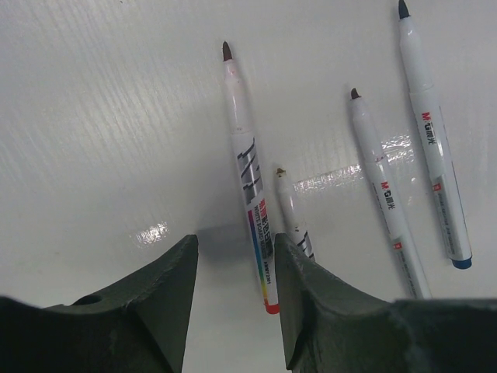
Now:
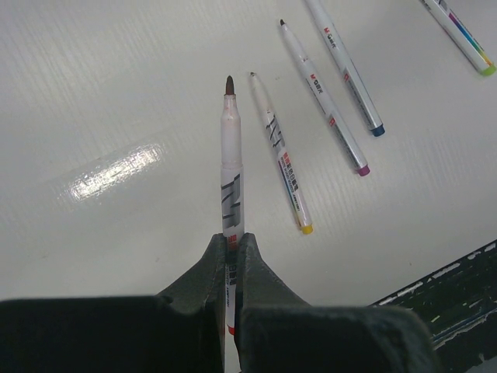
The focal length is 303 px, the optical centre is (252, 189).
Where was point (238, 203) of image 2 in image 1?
moved
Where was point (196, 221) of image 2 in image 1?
hidden
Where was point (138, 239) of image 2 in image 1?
hidden
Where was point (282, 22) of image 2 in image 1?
[355, 94]
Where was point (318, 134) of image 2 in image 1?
[372, 255]
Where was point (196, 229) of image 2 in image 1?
hidden
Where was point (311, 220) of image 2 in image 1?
hidden
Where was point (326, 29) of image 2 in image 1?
[426, 115]
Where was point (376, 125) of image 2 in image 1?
[463, 257]
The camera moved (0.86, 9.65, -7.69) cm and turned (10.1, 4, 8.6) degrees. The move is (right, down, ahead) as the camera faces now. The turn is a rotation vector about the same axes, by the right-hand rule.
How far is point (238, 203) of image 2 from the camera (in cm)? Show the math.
In image 1: it moved, so can't triangulate
Depth ≈ 12.9 cm
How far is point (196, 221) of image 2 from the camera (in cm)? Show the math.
In image 1: hidden, so can't triangulate
Depth ≈ 23.2 cm
